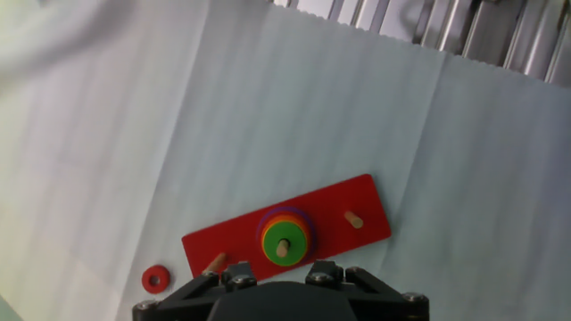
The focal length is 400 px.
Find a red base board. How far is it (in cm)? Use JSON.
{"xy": [228, 237], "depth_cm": 35.8}
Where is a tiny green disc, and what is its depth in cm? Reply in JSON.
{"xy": [284, 230], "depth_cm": 32.4}
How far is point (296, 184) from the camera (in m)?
0.369
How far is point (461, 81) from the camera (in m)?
0.369
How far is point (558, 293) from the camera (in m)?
0.360
